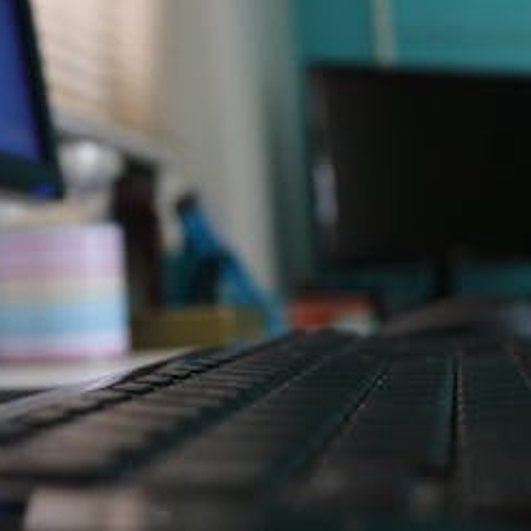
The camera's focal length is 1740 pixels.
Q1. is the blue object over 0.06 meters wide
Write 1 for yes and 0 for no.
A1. 1

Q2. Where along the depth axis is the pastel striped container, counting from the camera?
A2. 1.5 meters.

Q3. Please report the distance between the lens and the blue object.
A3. 2.0 meters.

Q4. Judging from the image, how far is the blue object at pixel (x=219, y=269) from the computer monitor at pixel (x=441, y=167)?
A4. 0.8 meters.

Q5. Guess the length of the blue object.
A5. 0.2 meters.

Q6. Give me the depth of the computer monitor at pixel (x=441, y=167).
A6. 2.6 meters.

